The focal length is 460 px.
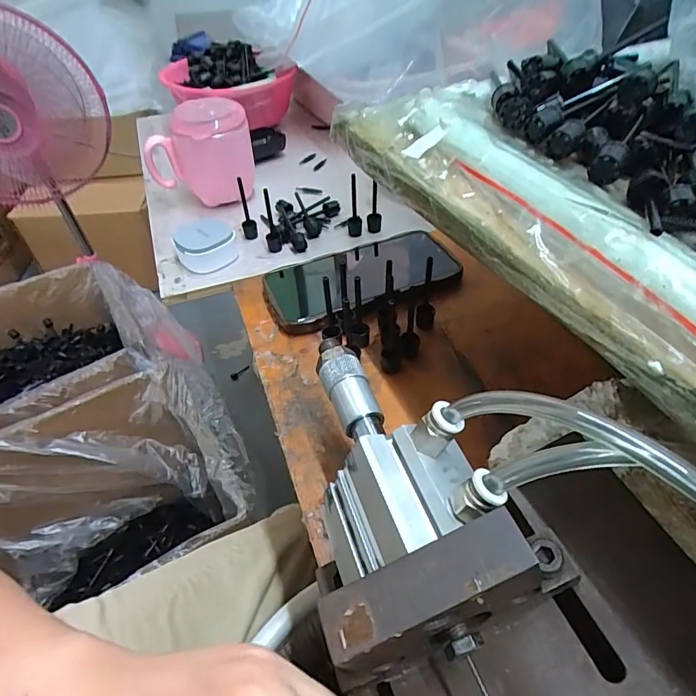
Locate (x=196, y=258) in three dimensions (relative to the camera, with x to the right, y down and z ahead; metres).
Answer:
(-0.142, -0.084, 0.430)

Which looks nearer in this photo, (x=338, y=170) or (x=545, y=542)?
(x=545, y=542)

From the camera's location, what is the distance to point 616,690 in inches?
6.57

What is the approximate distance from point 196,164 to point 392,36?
278mm

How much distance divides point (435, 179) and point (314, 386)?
16.4 centimetres

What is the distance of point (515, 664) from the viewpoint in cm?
18.1

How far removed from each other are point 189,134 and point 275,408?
0.297m

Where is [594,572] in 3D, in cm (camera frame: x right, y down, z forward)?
(10.3, 9.4, 19.2)

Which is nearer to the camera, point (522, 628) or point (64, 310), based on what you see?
point (522, 628)

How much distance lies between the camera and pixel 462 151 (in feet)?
0.772

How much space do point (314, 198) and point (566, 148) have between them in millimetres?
339

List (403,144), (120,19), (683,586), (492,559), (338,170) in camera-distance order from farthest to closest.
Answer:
(120,19) → (338,170) → (403,144) → (683,586) → (492,559)

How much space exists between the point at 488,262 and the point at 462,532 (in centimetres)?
11.8

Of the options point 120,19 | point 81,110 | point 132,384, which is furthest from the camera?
point 120,19

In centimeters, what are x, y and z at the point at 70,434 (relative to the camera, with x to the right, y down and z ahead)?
(-41.2, 12.8, 68.2)

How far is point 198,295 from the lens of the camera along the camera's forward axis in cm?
43.0

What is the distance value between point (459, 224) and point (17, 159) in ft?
3.011

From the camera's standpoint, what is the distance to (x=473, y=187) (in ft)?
0.744

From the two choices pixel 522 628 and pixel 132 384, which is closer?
pixel 522 628

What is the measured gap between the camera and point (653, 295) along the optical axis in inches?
6.00

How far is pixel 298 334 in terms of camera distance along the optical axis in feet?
1.208

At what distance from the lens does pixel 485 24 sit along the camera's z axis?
2.252 feet

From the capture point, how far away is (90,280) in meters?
0.924
